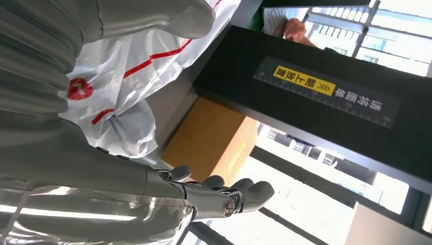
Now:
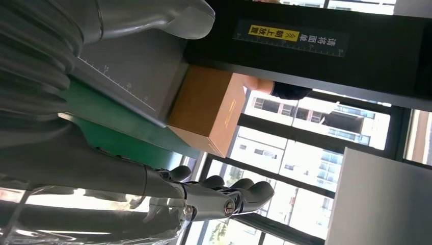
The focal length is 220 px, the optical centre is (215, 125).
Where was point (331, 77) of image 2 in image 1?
[370, 151]
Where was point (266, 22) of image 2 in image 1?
[296, 66]
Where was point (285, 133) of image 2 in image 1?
[294, 173]
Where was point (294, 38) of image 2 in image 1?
[329, 91]
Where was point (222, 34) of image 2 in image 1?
[242, 70]
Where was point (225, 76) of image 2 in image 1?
[237, 117]
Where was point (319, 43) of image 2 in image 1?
[360, 104]
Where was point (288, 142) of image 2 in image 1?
[295, 181]
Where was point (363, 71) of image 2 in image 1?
[415, 152]
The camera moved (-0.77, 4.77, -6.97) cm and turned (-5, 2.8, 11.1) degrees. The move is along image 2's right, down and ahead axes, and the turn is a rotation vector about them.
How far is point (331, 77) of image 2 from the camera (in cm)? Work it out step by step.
In image 1: (370, 151)
Lens distortion: small
With the camera's turn undone = (370, 151) rotated by (5, -2.8, -11.1) degrees = (355, 103)
Disparity in y = 103 − 77 = 26 px
Pixels from centre = 103 − 125 = -22 px
Depth = (focal length × move down − pixels from centre × move ahead) / disparity = (220 × 4.77 − (-22) × (-6.97)) / 26 = (1049.4 − 153.34) / 26 = 896.06 / 26 = 34.5 cm
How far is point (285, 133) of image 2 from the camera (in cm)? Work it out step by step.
In image 1: (294, 173)
Lens distortion: small
With the camera's turn undone = (294, 173) rotated by (5, -2.8, -11.1) degrees = (287, 138)
Disparity in y = 138 − 133 = 5 px, too small to triangulate
Depth ≈ 232.5 cm
